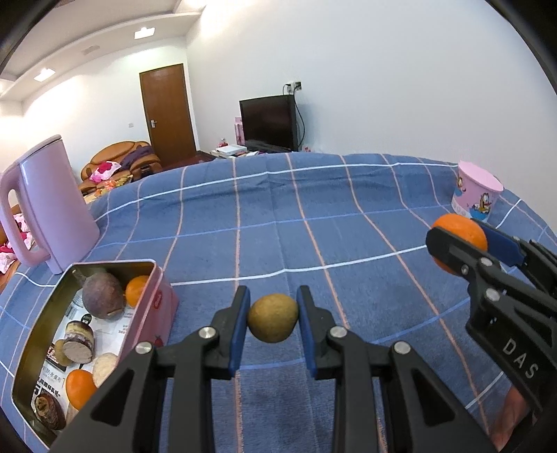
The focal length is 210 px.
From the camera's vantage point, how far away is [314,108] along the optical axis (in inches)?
51.60

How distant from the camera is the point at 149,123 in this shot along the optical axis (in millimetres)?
3081

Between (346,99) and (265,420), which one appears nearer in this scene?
(265,420)

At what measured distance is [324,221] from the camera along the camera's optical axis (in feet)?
0.911

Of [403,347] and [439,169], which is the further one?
[439,169]

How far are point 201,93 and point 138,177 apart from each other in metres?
1.778

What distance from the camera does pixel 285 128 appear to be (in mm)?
1456

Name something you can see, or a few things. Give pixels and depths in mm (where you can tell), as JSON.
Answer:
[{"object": "pink kettle", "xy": [49, 206]}, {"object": "small brownish-green fruit", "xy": [273, 317], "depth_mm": 96}, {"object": "purple-brown fruit", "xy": [103, 295], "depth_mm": 148}, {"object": "blue checked cloth", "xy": [279, 227], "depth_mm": 274}, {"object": "pink tin box", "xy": [146, 314], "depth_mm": 131}]

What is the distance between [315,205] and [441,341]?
0.790 ft

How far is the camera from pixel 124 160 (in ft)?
8.354

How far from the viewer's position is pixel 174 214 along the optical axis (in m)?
0.307

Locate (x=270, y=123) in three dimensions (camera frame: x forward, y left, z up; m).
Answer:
(1.562, 0.016, 0.935)

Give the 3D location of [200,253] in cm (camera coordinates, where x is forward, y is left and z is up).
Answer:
(24.4, 8.6, -1.8)

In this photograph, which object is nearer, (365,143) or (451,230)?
(451,230)

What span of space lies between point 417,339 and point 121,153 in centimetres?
389.0

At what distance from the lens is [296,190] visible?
312 millimetres

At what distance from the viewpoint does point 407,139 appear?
0.869 m

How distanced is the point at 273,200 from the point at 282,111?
1398 millimetres
